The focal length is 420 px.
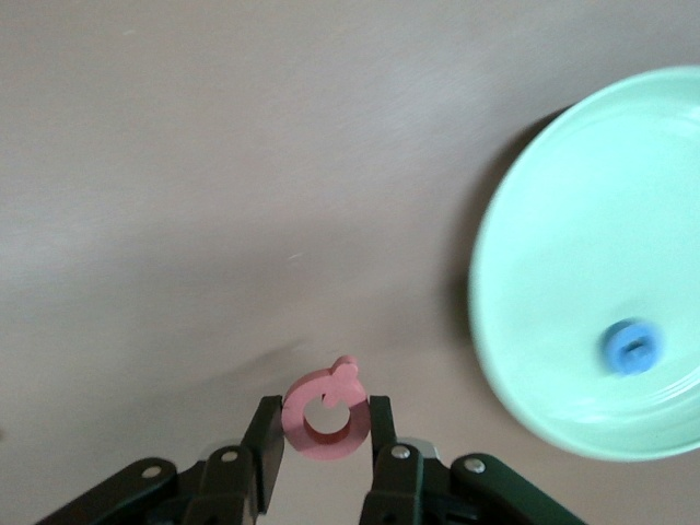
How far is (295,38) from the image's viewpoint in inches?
7.93

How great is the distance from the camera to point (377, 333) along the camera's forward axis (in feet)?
0.75

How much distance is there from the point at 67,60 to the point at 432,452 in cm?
23.3

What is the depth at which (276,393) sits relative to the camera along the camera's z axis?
0.23m

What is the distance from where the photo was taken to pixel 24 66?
19.3 centimetres

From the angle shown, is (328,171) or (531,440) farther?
(531,440)

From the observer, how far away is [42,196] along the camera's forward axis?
20.3cm

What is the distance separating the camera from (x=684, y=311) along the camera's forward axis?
0.24 metres

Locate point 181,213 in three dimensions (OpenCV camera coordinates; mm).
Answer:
(-85, -25, 210)

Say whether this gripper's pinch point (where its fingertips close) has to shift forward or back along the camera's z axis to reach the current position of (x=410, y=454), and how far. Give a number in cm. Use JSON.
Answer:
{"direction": "back", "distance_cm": 4.9}

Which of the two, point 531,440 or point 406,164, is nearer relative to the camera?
point 406,164

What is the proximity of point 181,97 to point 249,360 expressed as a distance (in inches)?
5.35

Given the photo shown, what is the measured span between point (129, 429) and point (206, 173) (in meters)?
0.14

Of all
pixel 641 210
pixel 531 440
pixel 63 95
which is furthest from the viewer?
pixel 531 440

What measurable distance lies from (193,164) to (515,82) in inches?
6.56

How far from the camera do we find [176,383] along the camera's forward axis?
0.22 m

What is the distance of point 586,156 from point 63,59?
259 millimetres

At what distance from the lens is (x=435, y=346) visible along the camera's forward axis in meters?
0.23

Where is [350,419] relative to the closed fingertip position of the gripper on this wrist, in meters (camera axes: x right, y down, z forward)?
(0.010, -0.004, -0.013)

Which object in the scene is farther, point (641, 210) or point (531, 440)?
point (531, 440)

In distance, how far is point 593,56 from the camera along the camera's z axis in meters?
0.21

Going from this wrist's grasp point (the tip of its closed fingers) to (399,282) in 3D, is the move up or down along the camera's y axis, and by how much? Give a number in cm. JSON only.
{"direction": "up", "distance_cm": 5.0}

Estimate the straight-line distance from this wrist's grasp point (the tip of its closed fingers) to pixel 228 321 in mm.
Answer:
84

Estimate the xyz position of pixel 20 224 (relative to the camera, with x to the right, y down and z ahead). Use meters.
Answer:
(-0.162, -0.019, 0.204)

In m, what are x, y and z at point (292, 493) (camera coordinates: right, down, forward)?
(-0.034, 0.131, 0.241)

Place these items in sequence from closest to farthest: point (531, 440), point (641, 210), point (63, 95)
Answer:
point (63, 95) < point (641, 210) < point (531, 440)

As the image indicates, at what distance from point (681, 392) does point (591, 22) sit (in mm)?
207
